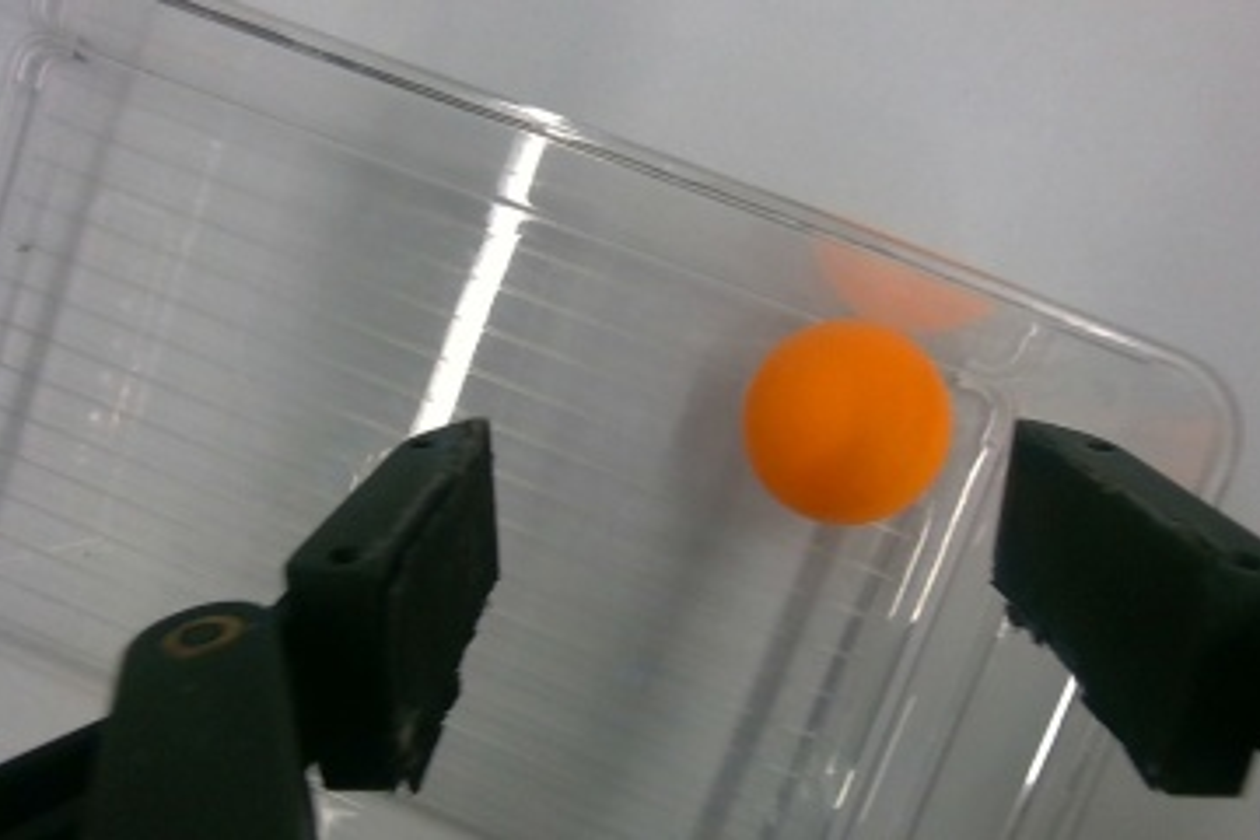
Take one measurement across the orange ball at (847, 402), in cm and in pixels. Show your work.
Actual span ≈ 3.8 cm
Edge pixels: (847, 323), (847, 523)
Span in the image = 523 − 323 = 200 px
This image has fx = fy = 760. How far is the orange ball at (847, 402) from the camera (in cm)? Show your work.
Depth = focal length × actual span / span in the image = 760 × 3.8 / 200 = 14.4 cm
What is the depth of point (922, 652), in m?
0.18
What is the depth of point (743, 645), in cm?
18.6
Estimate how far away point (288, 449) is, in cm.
19.3
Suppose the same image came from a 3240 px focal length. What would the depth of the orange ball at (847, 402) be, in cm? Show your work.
Depth = focal length × actual span / span in the image = 3240 × 3.8 / 200 = 61.6 cm
